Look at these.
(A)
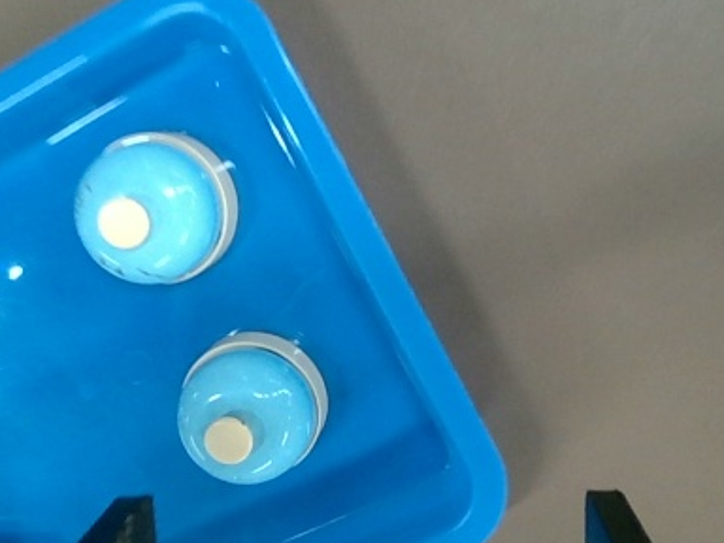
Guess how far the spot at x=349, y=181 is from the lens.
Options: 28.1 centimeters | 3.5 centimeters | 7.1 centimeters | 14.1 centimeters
28.1 centimeters
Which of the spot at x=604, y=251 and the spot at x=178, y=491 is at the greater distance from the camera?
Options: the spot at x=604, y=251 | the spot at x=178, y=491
the spot at x=178, y=491
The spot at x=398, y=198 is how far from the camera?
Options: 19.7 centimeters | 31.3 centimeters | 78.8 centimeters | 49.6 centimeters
31.3 centimeters
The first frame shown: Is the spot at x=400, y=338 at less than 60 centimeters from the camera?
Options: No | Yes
Yes
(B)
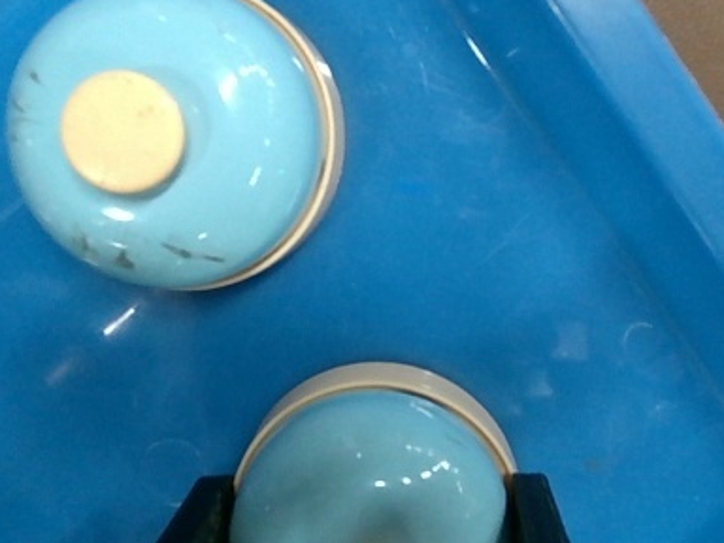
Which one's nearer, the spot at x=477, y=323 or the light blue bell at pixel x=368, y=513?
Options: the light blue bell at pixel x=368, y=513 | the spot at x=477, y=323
the light blue bell at pixel x=368, y=513
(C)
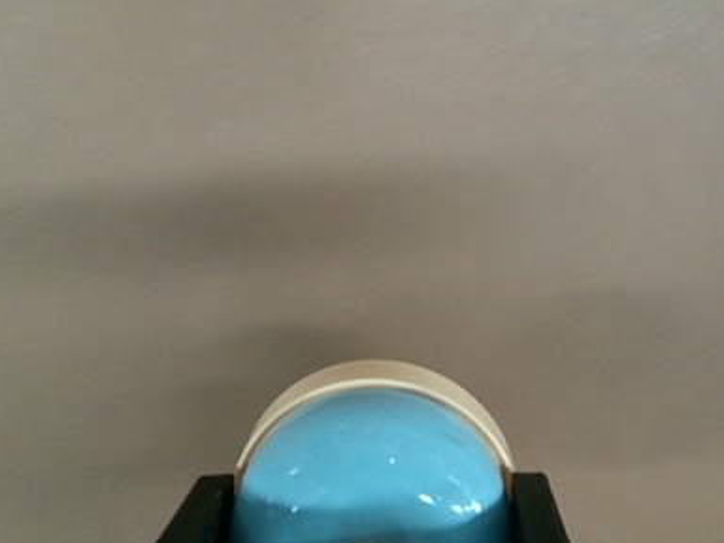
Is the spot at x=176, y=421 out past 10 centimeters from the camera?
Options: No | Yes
Yes
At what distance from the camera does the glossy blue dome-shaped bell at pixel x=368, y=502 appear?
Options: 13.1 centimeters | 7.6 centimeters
13.1 centimeters
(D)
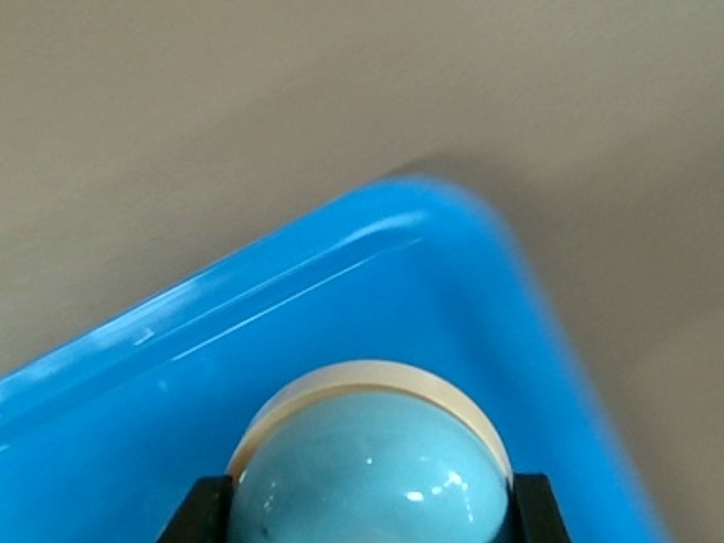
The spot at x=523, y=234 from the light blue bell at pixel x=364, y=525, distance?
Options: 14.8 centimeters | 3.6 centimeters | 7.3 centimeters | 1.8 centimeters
14.8 centimeters
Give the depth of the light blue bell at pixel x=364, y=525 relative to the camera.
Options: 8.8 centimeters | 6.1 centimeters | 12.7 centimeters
12.7 centimeters
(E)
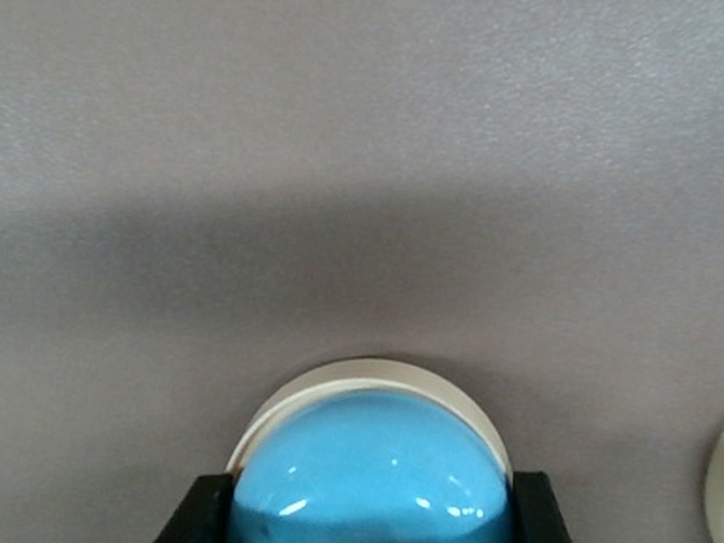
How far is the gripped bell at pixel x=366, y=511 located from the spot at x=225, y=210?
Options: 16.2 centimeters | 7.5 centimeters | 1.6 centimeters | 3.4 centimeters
7.5 centimeters
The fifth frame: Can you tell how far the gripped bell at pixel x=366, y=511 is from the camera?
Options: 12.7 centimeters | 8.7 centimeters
12.7 centimeters
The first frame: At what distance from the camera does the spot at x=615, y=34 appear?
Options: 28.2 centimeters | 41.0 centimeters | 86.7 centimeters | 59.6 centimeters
28.2 centimeters
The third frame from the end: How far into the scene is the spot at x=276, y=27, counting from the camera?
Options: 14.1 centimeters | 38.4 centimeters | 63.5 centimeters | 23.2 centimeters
23.2 centimeters
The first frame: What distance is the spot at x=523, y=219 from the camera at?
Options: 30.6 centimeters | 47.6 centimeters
30.6 centimeters
